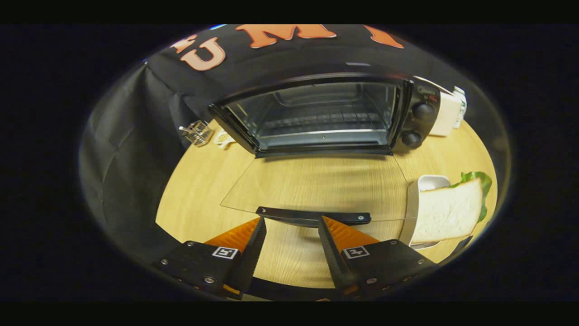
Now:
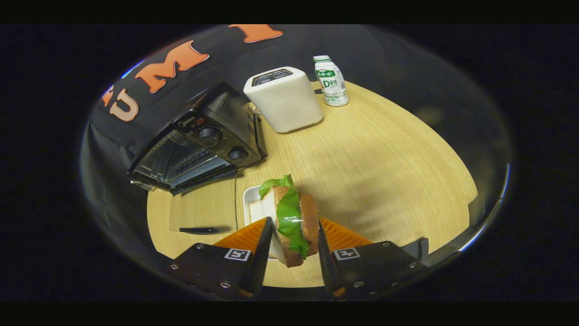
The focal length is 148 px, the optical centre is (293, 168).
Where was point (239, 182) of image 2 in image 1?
[381, 165]
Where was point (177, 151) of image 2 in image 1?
[276, 108]
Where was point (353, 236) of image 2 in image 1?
on the gripper
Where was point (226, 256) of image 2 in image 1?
on the gripper
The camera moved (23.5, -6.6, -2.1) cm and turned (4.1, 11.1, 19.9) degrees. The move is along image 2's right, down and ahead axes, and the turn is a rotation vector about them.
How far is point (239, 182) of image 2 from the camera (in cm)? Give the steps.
Match in image 1: (381, 165)
Lens distortion: too large to triangulate
Depth ≈ 30.4 cm
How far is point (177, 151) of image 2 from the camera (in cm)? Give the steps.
Match in image 1: (276, 108)
Lens distortion: too large to triangulate
Depth ≈ 42.0 cm
